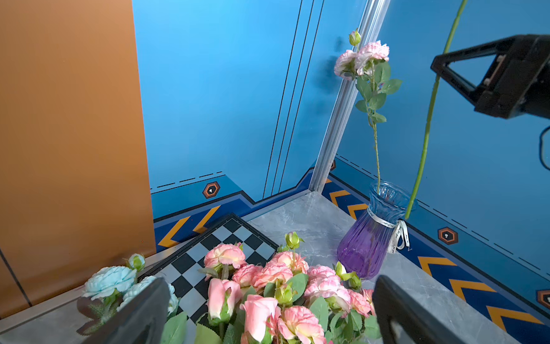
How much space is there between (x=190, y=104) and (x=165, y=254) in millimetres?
333

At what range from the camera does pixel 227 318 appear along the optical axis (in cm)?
31.8

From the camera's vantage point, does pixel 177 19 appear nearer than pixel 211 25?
Yes

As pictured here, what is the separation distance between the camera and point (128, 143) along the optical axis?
353mm

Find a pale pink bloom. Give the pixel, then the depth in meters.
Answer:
(363,57), 0.482 meters

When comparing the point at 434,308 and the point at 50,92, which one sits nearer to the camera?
the point at 50,92

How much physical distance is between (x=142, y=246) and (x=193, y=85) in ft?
1.14

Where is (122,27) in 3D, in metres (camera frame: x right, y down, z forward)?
(-0.208, -0.185, 0.280)

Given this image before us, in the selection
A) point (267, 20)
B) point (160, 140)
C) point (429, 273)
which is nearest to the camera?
point (160, 140)

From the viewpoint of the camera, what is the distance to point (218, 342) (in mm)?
292

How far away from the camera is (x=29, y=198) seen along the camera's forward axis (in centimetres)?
30.0

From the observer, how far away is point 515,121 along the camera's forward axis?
45.3 cm

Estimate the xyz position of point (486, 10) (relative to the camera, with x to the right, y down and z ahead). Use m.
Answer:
(0.456, -0.327, 0.452)

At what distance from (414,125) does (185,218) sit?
65.4cm

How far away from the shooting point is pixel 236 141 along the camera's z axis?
1.672 feet

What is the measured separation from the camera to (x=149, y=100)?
0.34m

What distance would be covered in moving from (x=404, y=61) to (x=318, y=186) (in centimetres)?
47.3

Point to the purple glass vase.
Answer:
(368, 240)

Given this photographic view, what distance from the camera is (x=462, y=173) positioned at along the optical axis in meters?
0.54
